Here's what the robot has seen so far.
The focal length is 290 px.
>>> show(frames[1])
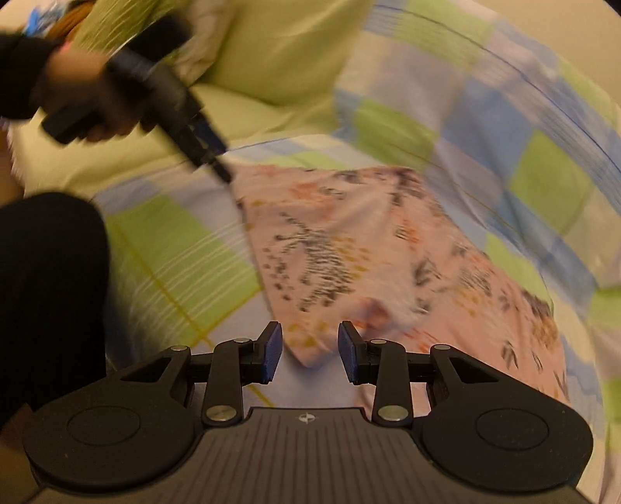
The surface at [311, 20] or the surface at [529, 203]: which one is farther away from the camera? the surface at [311, 20]
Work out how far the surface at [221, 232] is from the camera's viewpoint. 26.3 centimeters
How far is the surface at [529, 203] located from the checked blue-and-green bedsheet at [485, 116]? 18.6 centimeters
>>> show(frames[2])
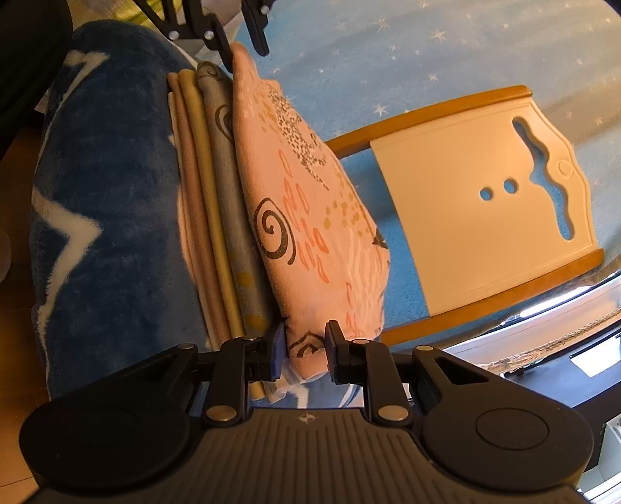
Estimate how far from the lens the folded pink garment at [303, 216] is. 19.0 centimeters
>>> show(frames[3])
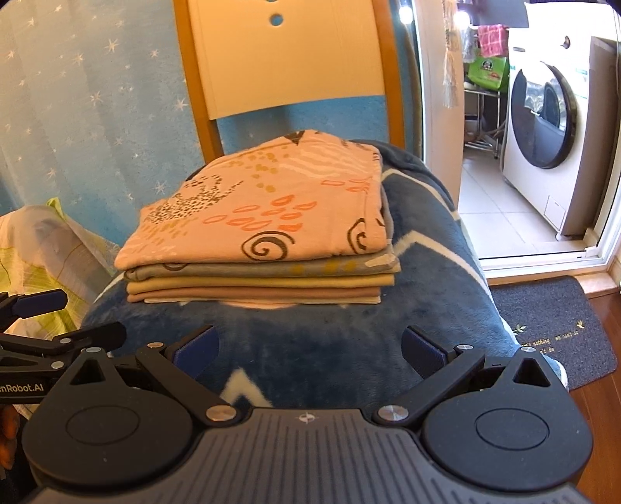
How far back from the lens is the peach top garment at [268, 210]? 24.4 centimeters
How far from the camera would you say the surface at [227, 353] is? 21.2 centimeters
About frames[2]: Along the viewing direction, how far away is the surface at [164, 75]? 18.8 centimeters
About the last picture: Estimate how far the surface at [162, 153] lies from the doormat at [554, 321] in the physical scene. 111.0 centimeters
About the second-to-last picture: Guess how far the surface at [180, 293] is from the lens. 15.5 centimeters
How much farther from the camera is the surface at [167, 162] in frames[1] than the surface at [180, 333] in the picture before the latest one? 21.2 centimeters
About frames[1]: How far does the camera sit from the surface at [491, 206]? 47.5 centimeters
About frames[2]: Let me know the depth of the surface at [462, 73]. 43.0 centimeters
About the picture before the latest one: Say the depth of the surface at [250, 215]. 15.8 centimeters
